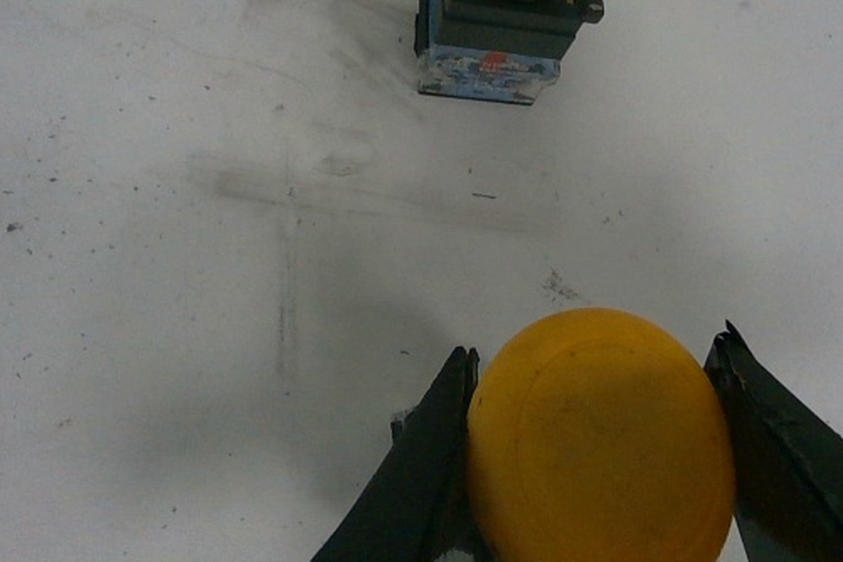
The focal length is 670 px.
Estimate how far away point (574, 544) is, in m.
0.075
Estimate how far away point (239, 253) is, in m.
0.151
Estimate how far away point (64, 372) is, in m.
0.134
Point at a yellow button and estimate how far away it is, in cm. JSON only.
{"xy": [603, 483], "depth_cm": 7.8}
